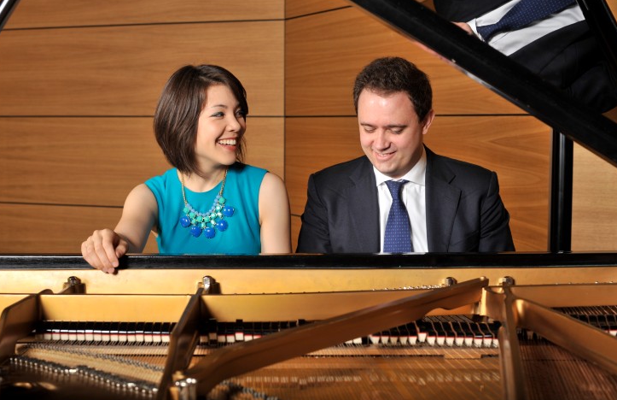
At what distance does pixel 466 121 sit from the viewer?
137 inches

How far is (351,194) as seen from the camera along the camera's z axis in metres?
2.31

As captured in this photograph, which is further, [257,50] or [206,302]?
[257,50]

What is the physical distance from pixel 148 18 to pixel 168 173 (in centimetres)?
237

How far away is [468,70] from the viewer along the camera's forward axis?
1.24 metres

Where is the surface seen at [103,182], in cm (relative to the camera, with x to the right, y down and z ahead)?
(-146, -12, 444)

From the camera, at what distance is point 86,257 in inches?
54.1

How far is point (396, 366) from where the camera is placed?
1.23 m

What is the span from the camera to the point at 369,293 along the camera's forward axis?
1273mm

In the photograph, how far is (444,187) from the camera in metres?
2.26

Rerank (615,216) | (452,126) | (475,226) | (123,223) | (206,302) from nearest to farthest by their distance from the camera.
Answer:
(206,302) → (123,223) → (475,226) → (615,216) → (452,126)

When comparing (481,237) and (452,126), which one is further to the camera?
(452,126)

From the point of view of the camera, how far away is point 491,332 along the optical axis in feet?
4.29

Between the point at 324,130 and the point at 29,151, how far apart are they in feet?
7.28

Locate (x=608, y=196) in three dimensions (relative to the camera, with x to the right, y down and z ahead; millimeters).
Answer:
(1396, -18, 2925)

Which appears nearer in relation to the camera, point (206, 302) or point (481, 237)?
point (206, 302)

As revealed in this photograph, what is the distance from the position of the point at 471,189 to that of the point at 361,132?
0.45 metres

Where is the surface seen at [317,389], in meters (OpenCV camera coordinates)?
(0.02, 0.34, 1.12)

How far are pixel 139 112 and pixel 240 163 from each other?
7.58 feet

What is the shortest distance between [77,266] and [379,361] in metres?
0.69

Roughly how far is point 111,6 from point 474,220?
316 cm

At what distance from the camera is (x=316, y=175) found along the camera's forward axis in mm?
2400

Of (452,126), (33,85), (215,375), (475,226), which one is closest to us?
(215,375)
